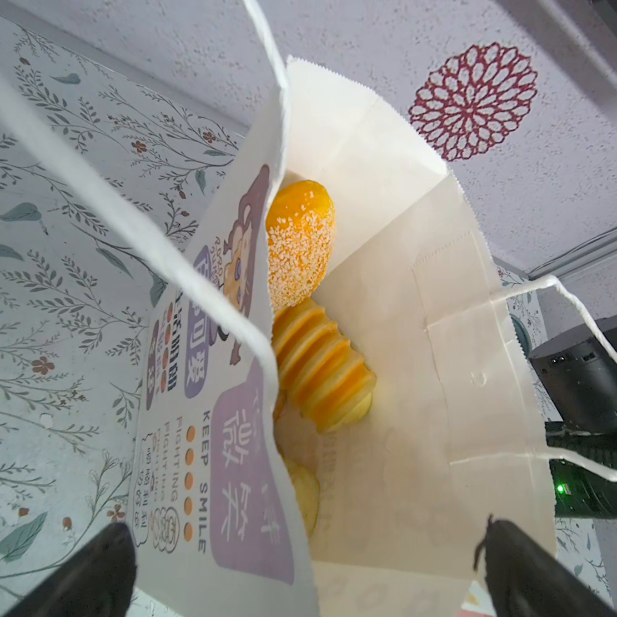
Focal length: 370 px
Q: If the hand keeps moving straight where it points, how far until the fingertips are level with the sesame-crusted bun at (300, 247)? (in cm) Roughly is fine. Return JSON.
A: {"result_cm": 15}
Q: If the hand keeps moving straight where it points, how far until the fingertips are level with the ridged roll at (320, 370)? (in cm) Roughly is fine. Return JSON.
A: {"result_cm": 16}
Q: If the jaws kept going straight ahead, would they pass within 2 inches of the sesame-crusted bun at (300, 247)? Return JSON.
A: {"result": true}
